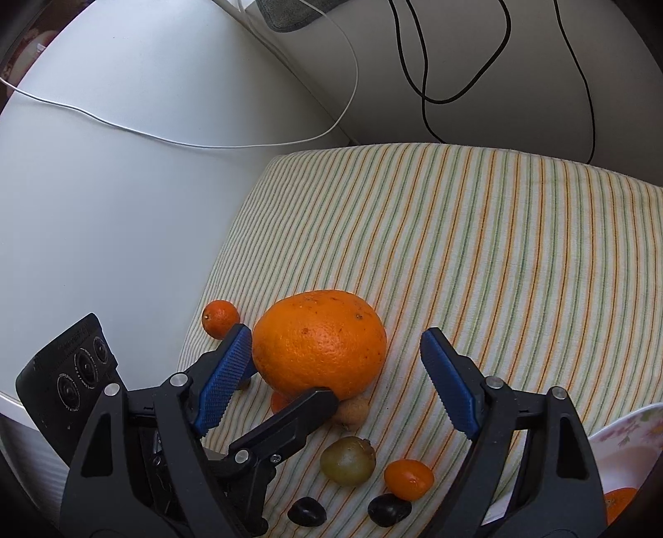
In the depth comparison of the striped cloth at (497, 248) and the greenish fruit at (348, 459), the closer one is the greenish fruit.
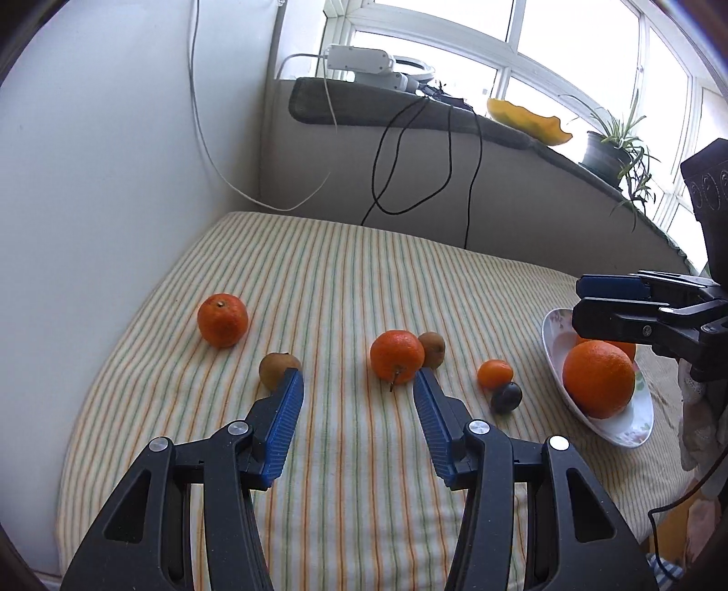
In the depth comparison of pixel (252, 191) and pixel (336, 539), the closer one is pixel (336, 539).
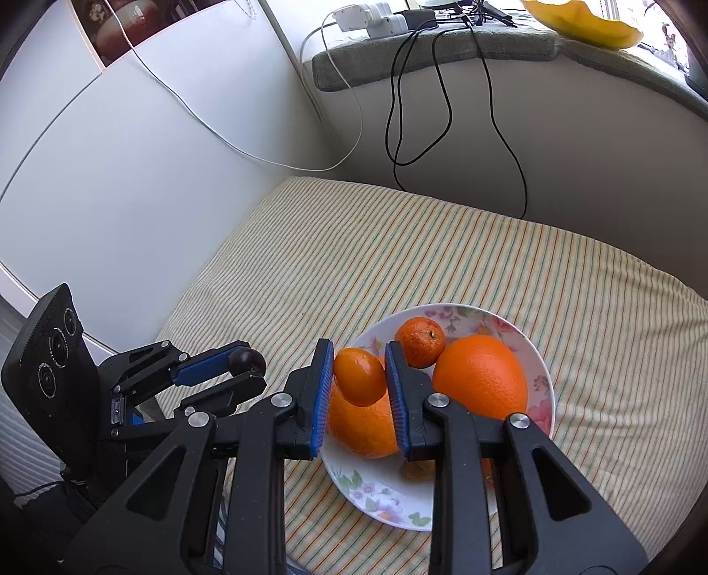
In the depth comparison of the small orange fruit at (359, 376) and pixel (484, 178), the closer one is the small orange fruit at (359, 376).
